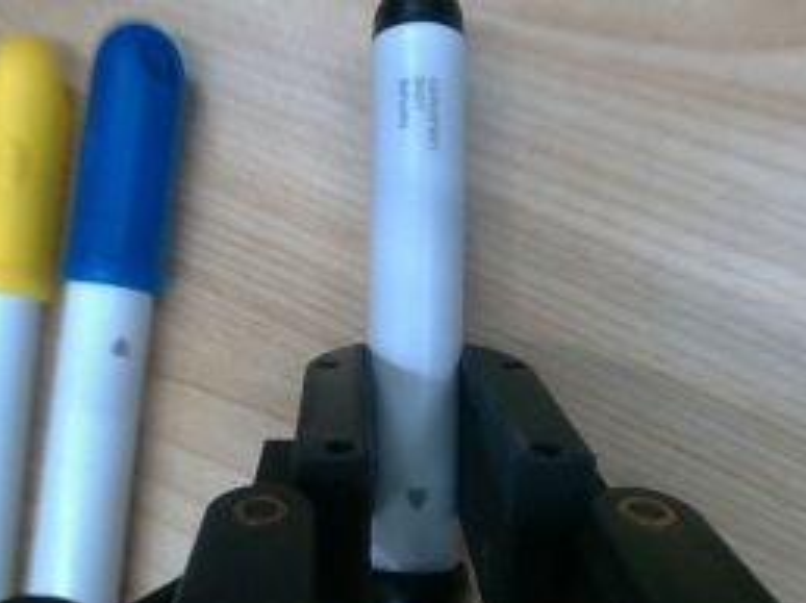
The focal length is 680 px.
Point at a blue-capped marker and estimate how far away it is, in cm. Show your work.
Pixel: (139, 85)
Edge pixels: (63, 313), (147, 323)
Size in the image = √((147 - 63)² + (323 - 313)²) = 85 px
Physical size ≈ 1.4 cm
Depth = focal length · physical size / size in the image = 680 · 1.4 / 85 = 11.2 cm
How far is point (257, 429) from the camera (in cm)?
12.3
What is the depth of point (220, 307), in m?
0.126
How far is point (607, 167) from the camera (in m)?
0.117
